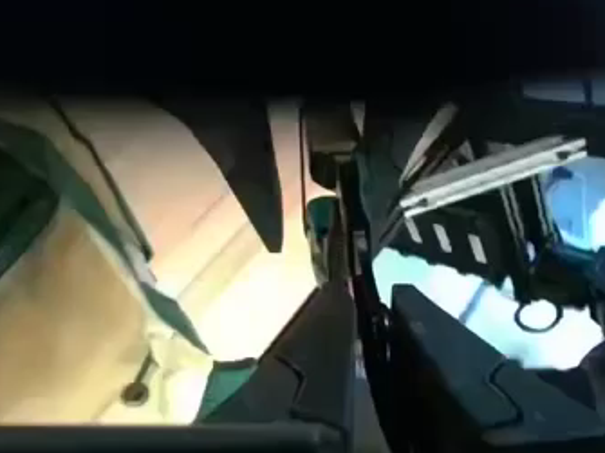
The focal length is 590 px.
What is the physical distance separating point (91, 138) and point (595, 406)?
551 mm

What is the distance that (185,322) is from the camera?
187mm

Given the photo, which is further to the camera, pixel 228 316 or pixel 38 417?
pixel 228 316

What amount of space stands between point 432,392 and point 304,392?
0.02 metres

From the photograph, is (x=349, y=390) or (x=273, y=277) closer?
(x=349, y=390)

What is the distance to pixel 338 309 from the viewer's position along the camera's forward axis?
0.301 feet

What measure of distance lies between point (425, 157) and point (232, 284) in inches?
8.50

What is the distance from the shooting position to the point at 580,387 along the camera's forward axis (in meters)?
0.62

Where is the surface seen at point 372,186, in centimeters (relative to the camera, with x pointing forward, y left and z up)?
(16.6, -2.0, 1.1)

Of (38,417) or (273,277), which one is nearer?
(38,417)

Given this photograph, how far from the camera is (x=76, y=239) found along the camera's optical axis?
0.847 feet

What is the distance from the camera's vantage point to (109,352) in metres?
0.23

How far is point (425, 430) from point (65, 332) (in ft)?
0.66

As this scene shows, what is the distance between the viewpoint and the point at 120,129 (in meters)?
0.30

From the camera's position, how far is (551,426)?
5.8 cm

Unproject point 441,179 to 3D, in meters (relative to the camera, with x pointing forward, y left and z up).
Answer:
(0.485, -0.116, 0.039)

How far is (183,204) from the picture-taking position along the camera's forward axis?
1.127 feet

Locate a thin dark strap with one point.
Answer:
[356, 246]
